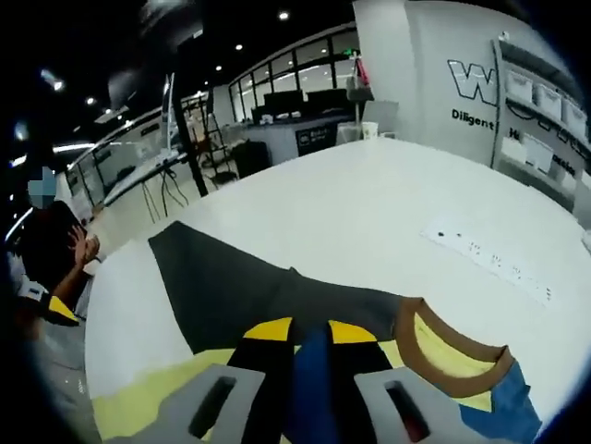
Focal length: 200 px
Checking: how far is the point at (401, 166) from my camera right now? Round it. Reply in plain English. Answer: That's 46 cm.
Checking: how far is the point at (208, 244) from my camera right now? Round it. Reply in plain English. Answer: That's 29 cm.
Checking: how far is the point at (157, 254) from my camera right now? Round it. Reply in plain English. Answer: That's 28 cm.
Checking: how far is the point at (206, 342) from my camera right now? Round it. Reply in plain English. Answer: That's 16 cm.
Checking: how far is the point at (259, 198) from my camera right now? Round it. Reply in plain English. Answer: That's 39 cm.
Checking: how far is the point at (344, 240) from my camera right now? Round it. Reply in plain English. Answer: That's 26 cm.
